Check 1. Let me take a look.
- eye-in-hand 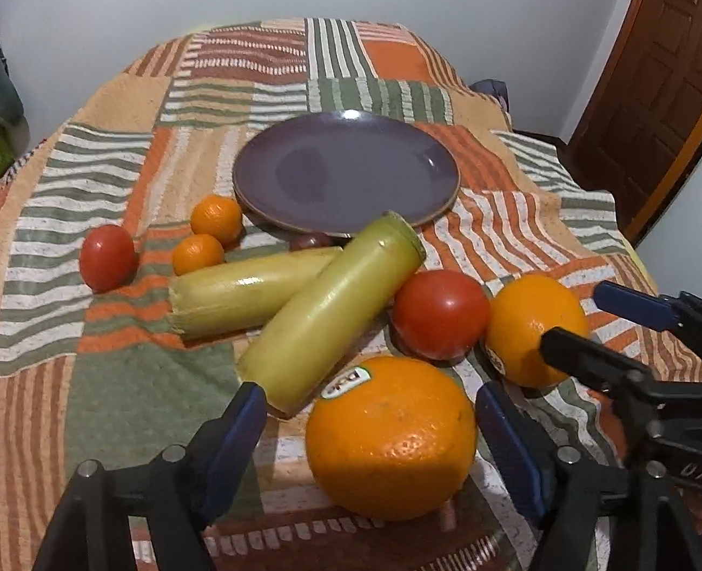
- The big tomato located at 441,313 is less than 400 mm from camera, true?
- Yes
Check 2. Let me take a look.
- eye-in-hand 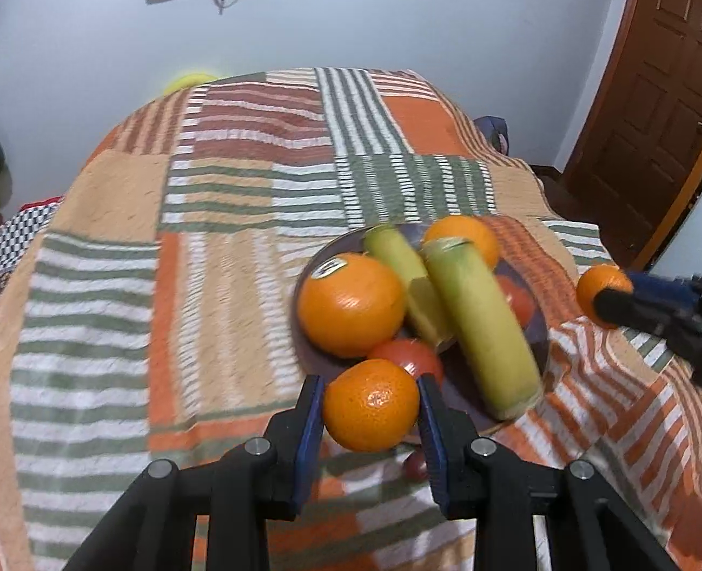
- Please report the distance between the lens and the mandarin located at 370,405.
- 99 mm
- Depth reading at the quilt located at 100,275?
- 225 mm
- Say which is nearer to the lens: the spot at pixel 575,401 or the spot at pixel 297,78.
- The spot at pixel 575,401
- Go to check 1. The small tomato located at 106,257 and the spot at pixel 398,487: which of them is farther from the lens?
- The small tomato located at 106,257
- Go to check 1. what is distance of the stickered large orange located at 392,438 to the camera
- 97 mm
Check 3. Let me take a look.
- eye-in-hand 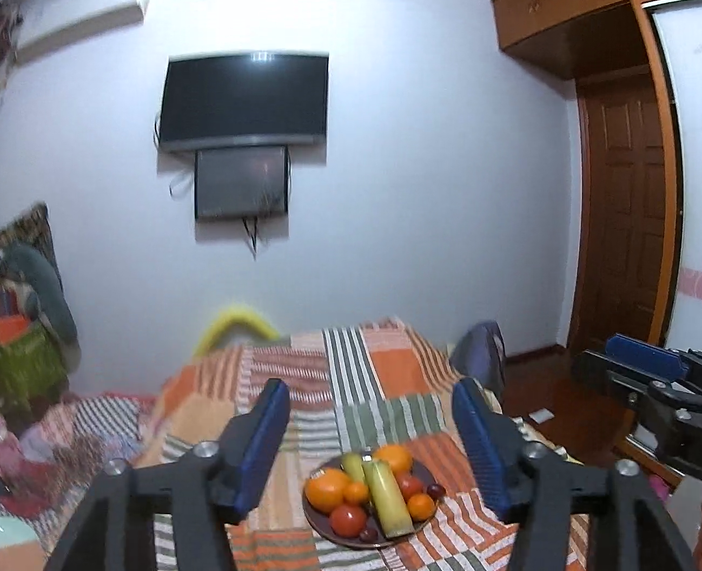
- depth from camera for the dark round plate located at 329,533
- 335 mm
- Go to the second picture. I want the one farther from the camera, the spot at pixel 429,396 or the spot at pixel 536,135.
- The spot at pixel 536,135
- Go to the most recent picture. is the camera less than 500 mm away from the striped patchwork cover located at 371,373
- No
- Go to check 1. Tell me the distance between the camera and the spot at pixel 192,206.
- 243 mm
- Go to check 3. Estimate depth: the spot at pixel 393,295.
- 1633 mm
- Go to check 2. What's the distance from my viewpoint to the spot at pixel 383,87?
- 520 mm
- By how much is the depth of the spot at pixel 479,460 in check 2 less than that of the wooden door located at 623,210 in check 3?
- 1416 mm
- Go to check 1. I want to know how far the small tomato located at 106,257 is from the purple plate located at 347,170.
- 209 mm
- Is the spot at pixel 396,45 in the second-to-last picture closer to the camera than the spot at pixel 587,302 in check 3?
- Yes
